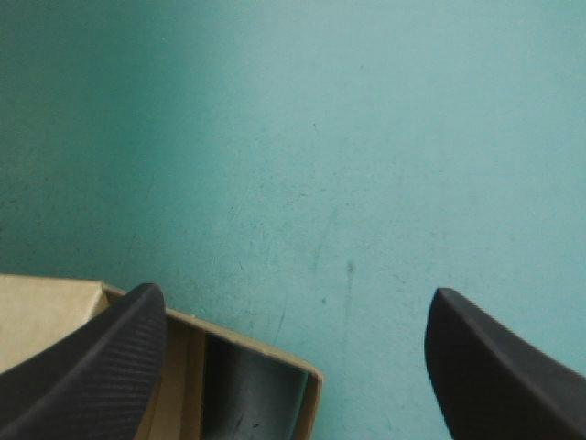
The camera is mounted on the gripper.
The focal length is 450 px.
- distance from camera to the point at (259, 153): 439 mm
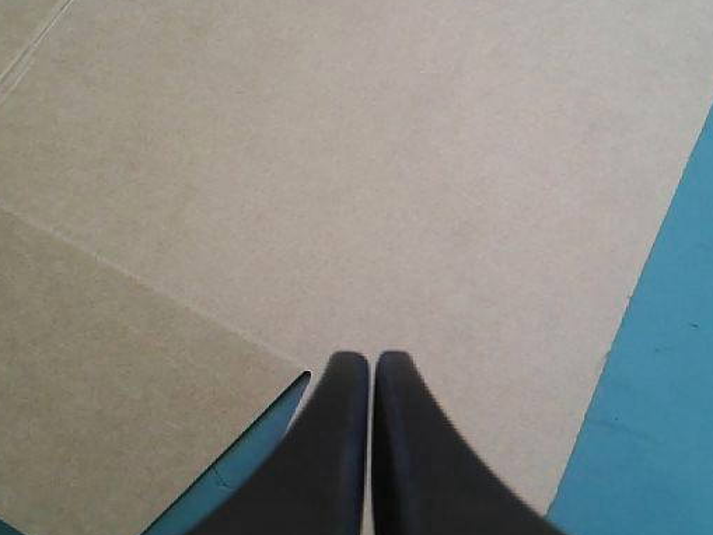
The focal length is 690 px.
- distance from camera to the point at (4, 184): 291 mm
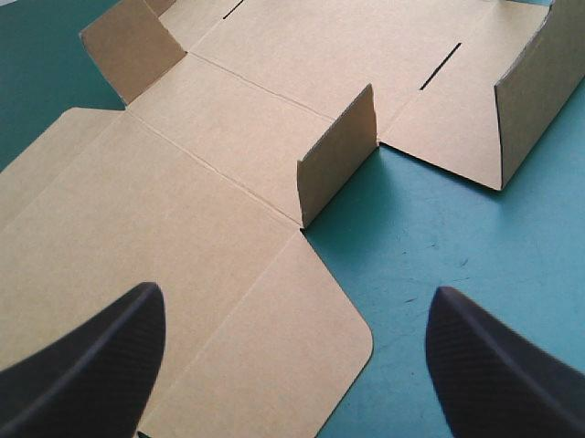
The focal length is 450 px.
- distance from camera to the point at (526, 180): 315 mm
